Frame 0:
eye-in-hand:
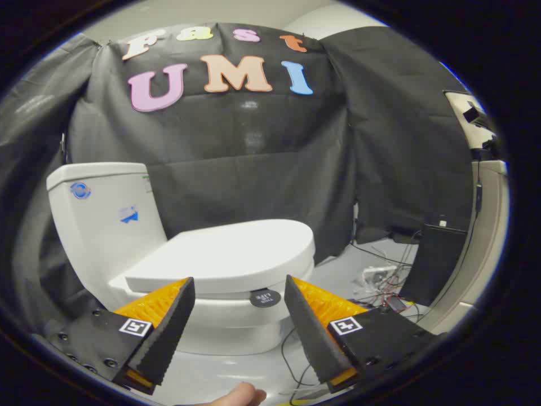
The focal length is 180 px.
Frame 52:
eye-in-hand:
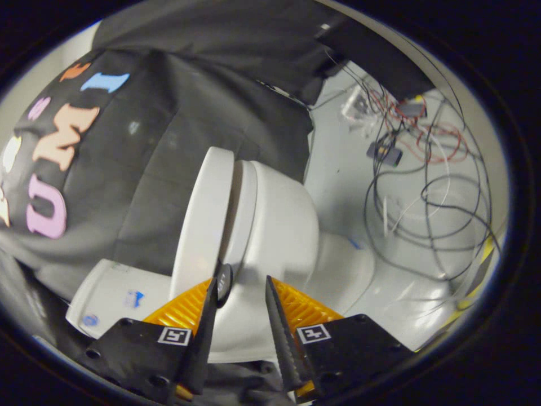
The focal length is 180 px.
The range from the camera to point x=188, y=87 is 0.673 m.
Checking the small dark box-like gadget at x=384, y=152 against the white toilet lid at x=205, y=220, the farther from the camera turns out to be the small dark box-like gadget.
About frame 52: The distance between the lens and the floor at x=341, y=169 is 0.641 m.
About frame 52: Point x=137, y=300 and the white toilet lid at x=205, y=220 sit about 0.414 m from each other.
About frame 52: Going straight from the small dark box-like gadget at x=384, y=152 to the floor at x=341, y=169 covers 0.203 m.
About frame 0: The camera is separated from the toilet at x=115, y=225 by 0.327 m.
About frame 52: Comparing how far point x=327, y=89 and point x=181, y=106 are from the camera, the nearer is point x=181, y=106.
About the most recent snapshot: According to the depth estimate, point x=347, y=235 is 0.505 m from the camera.
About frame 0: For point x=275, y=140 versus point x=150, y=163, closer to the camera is point x=150, y=163.
